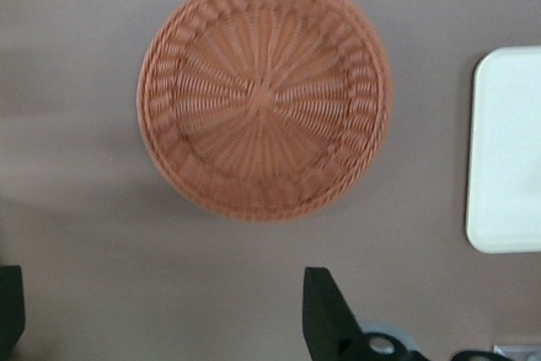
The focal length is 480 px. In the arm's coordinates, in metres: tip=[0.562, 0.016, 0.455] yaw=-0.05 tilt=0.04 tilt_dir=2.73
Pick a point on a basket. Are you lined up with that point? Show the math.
Basket: at (263, 95)
Spot straight below the gripper: (205, 109)
Offset right in the image ≈ 0.073 m
Offset up in the image ≈ 0.018 m
Image right, in the arm's axes = (cos(yaw), sin(yaw)) = (cos(-0.05), sin(-0.05)) = (0.999, -0.050)
Image up, in the arm's axes = (-sin(yaw), cos(yaw)) = (0.050, 0.999)
Move = offset right × image right + offset up × image up = 0.073 × (0.999, -0.050) + 0.018 × (0.050, 0.999) = (0.074, 0.014) m
New position = tip + move = (0.562, 0.016) + (0.074, 0.014) = (0.636, 0.030) m
Distance to move = √(0.074² + 0.014²) = 0.075 m
Lined up (within 0.02 m)? 0.075 ≥ 0.02, so no
